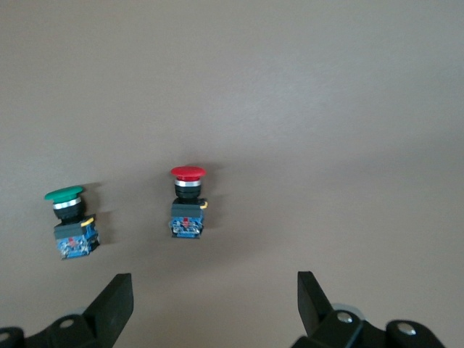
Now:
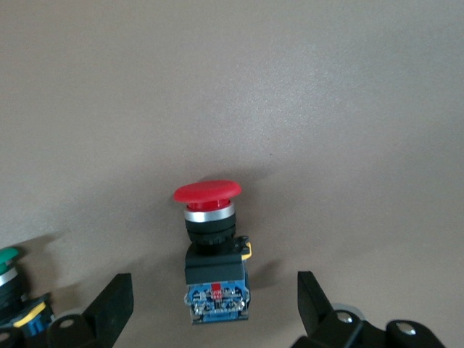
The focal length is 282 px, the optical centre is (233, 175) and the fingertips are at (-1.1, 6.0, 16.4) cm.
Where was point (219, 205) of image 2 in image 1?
[193, 179]
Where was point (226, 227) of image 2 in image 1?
[195, 190]
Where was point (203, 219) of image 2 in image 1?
[184, 185]
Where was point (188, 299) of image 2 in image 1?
[171, 224]
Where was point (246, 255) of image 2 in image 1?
[203, 206]
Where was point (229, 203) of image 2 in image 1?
[198, 179]
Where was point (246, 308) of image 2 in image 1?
[200, 233]
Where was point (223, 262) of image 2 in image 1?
[191, 208]
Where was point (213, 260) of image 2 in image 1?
[186, 206]
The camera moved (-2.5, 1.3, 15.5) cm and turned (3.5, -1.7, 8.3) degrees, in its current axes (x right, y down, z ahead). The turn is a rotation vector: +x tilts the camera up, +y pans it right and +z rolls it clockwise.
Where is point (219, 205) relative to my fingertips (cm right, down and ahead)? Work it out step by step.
Match in image 1: (193, 179)
Lens distortion: small
Without the rotation = (193, 179) rotated by (-3.5, 1.7, -8.3) degrees = (204, 201)
Disparity in x = 204 − 219 = -15 px
Pixels from centre = 204 − 233 = -29 px
Depth = (focal length × move right − pixels from centre × move ahead) ÷ disparity = (282 × (-2.5) − (-29) × 15.5) ÷ (-15) = (-705 − (-449.5)) ÷ (-15) = -255.5 ÷ (-15) = 17.0 cm
Right of the camera = (x − centre x) × depth ÷ focal length = (219 − 233) × 17.0 ÷ 282 = -0.8 cm
Down from the camera = (y − centre y) × depth ÷ focal length = (205 − 175) × 17.0 ÷ 282 = 1.8 cm
Offset = (right, down, depth) − fingertips = (-0.8, 1.8, 17.0) − (-1.1, 6.0, 16.4) = (0.3, -4.2, 0.6) cm
If I closed now, would that point be between the fingertips? no
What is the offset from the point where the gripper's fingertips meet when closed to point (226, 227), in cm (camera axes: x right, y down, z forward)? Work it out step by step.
Match in image 1: (195, 190)
Lens distortion: small
Without the rotation = (195, 190) rotated by (-3.5, 1.7, -8.3) degrees = (207, 212)
Disparity in x = 207 − 226 = -19 px
Pixels from centre = 207 − 233 = -26 px
Depth = (focal length × move right − pixels from centre × move ahead) ÷ disparity = (282 × (-2.5) − (-26) × 15.5) ÷ (-19) = (-705 − (-403)) ÷ (-19) = -302 ÷ (-19) = 15.9 cm
Right of the camera = (x − centre x) × depth ÷ focal length = (226 − 233) × 15.9 ÷ 282 = -0.4 cm
Down from the camera = (y − centre y) × depth ÷ focal length = (227 − 175) × 15.9 ÷ 282 = 2.9 cm
Offset = (right, down, depth) − fingertips = (-0.4, 2.9, 15.9) − (-1.1, 6.0, 16.4) = (0.7, -3.1, -0.5) cm
If I closed now, would that point be between the fingertips? no
